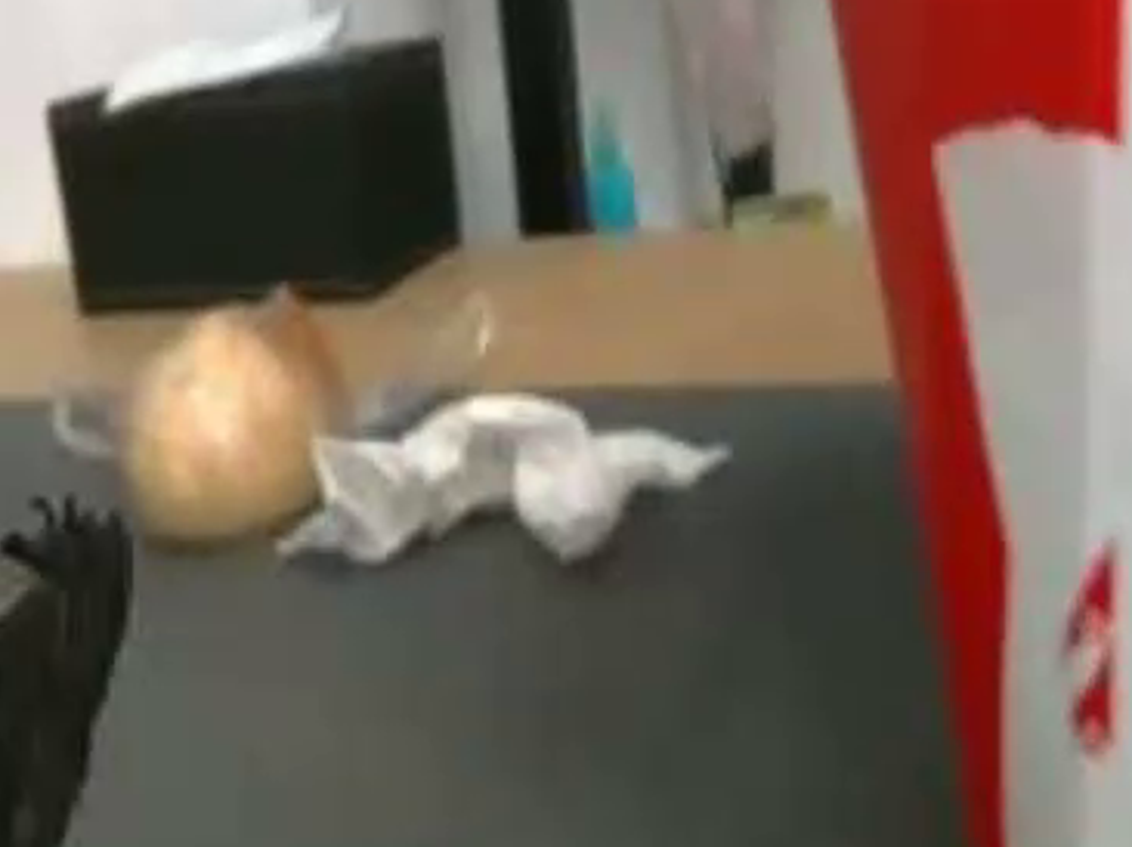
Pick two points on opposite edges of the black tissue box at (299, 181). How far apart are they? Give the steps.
Real span ≈ 23.3 cm
Opposite edges: (67, 219), (452, 157)
Apparent span = √((452 − 67)² + (219 − 157)²) = 390 px
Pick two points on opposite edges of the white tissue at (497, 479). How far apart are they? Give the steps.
Real span ≈ 13.3 cm
Opposite edges: (319, 482), (702, 476)
Apparent span = √((702 − 319)² + (482 − 476)²) = 383 px
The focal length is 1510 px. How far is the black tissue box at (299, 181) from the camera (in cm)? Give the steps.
Depth = focal length × real span ÷ apparent span = 1510 × 23.3 ÷ 390 = 90.2 cm
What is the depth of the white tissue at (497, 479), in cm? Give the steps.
Depth = focal length × real span ÷ apparent span = 1510 × 13.3 ÷ 383 = 52.4 cm
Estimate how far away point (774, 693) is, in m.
0.403
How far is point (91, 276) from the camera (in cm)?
91.9
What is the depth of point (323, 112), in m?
0.835
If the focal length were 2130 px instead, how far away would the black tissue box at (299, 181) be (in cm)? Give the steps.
Depth = focal length × real span ÷ apparent span = 2130 × 23.3 ÷ 390 = 127.3 cm
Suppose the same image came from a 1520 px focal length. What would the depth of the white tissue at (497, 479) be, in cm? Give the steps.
Depth = focal length × real span ÷ apparent span = 1520 × 13.3 ÷ 383 = 52.8 cm
